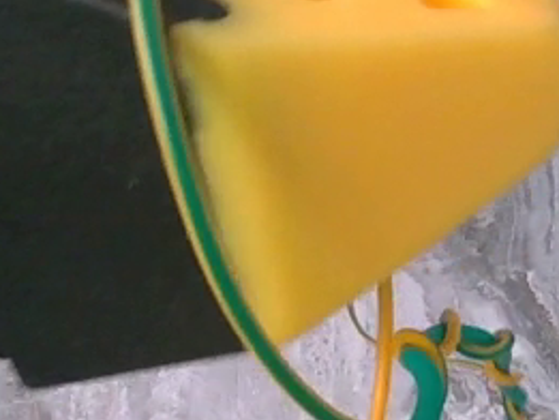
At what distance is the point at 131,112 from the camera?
0.068 metres

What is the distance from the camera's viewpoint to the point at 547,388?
34.2 centimetres

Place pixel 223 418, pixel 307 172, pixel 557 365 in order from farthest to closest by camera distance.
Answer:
pixel 223 418
pixel 557 365
pixel 307 172

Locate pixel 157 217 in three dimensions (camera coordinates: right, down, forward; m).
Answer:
(-0.011, 0.001, 0.075)

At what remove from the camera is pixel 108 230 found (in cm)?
7.7

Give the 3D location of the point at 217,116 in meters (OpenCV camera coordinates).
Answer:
(-0.005, -0.007, 0.066)

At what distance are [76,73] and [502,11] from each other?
37mm

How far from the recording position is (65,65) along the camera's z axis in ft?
0.220

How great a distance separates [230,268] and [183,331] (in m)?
0.012

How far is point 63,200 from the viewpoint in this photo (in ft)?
0.251

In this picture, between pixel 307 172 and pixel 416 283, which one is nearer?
pixel 307 172

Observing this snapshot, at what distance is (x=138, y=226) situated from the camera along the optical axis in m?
0.076

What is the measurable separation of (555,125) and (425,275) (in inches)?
13.01

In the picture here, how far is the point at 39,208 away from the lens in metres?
0.078

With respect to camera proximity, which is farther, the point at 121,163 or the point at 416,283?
the point at 416,283

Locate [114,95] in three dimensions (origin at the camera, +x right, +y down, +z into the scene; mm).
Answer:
(-13, -9, 68)

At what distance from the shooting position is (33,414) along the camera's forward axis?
0.448 metres

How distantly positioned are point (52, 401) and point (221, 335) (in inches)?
15.50

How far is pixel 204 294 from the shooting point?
0.080 m

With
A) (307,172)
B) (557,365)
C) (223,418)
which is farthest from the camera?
(223,418)

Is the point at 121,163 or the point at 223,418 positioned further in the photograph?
the point at 223,418

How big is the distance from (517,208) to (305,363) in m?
0.130
